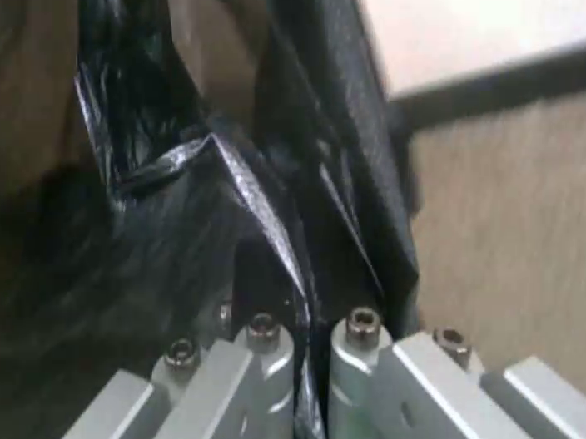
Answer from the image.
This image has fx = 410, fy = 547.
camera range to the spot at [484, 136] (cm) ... 54
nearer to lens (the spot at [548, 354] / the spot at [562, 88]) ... spot at [548, 354]
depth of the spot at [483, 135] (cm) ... 54
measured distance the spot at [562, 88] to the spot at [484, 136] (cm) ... 9
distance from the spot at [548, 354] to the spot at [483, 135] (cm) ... 22
